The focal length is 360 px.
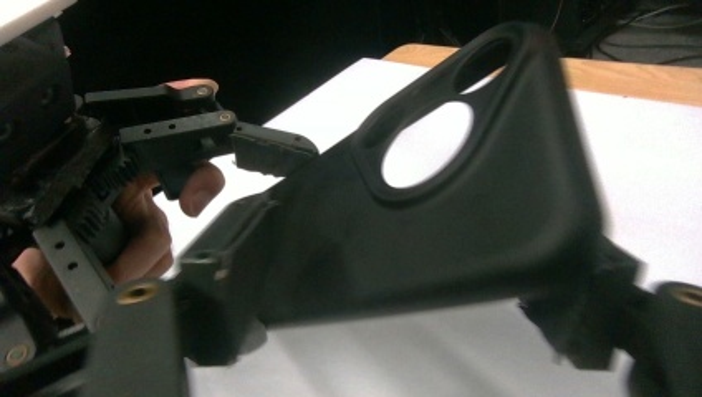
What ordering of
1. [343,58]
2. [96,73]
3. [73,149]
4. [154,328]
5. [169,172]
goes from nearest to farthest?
[154,328] < [73,149] < [169,172] < [96,73] < [343,58]

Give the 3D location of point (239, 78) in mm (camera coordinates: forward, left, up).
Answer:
(1048, 323, 349)

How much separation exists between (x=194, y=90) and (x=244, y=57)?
0.97 meters

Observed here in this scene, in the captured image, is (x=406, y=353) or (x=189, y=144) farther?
(x=406, y=353)

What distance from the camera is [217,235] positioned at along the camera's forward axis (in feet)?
0.27

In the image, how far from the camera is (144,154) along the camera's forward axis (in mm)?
150

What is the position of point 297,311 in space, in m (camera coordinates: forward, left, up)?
(0.094, 0.014, -0.030)

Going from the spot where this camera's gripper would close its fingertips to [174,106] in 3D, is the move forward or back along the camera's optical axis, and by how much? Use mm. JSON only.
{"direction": "forward", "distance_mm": 51}

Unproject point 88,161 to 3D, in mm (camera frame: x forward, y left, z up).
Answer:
(139, 102, 14)

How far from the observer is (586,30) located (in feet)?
4.69

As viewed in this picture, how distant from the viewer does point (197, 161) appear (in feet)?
0.53

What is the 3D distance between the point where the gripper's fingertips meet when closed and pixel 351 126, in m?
0.36

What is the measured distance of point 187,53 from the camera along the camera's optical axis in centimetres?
92.8

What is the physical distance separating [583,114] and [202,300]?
378 millimetres

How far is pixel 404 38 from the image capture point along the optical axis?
151.0cm

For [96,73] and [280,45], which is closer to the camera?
[96,73]

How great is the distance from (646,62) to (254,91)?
143.4 centimetres

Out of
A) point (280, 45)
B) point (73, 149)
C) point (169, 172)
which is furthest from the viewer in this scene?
point (280, 45)

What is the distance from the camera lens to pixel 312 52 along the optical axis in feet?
3.96

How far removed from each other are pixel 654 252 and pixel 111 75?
1.01m

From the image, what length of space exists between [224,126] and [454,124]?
11.68 inches

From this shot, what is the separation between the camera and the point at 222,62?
3.279 ft

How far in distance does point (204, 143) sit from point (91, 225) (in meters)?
0.05

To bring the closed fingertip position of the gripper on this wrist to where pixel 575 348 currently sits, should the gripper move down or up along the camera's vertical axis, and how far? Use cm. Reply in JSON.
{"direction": "down", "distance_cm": 2.5}

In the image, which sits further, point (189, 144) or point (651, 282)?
point (651, 282)

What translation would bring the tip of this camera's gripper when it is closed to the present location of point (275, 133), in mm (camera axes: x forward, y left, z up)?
(52, 43, 36)

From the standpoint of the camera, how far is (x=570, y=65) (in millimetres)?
439
